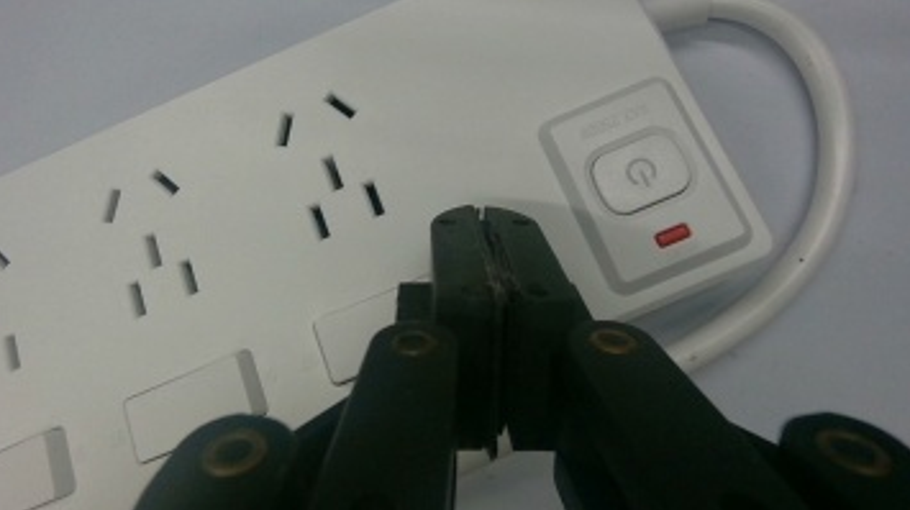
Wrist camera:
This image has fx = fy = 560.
[request] What's the camera depth reading for the small red light at (678, 231)?
[reply] about 4.2 inches
[request] The power button at (639, 172): how wide?
[reply] about 0.7 inches
[request] Estimate how far from the lens the power button at (639, 172) is.
[reply] about 4.3 inches
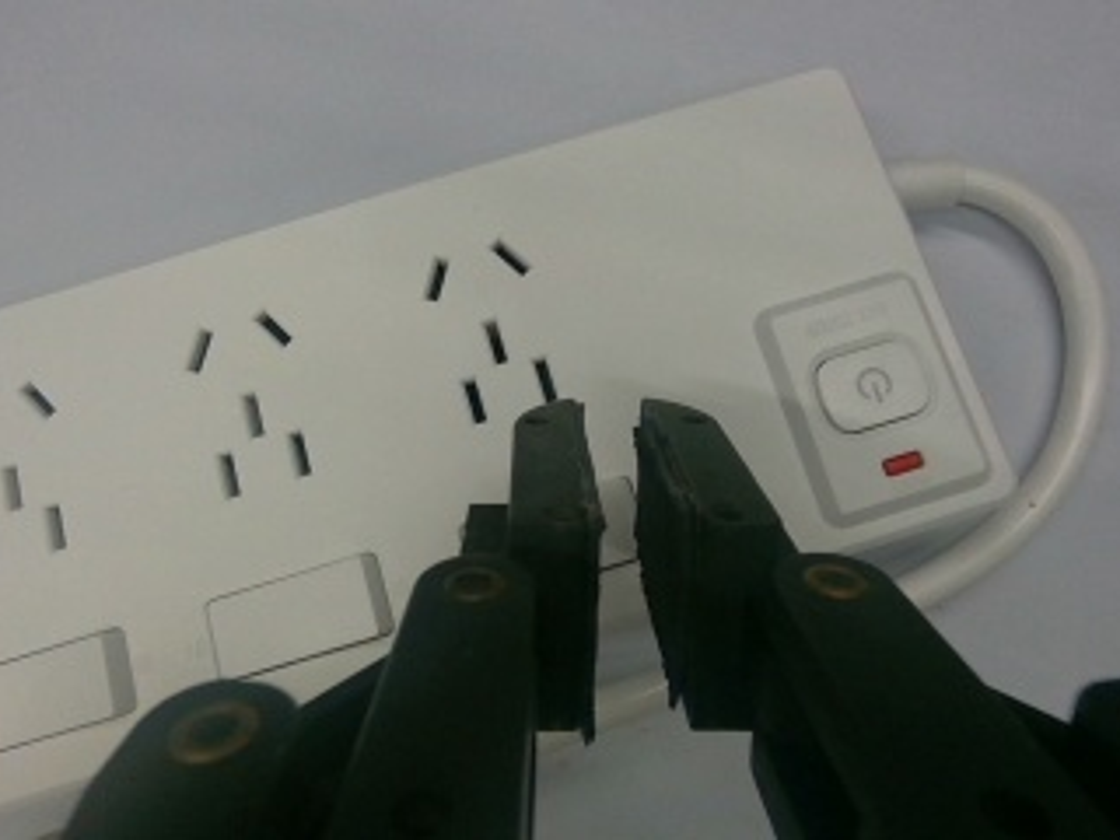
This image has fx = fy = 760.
[request] What's the camera depth reading for the power button at (869, 379)?
[reply] about 5.0 inches
[request] Estimate how far from the lens the small red light at (901, 463) is.
[reply] about 4.9 inches
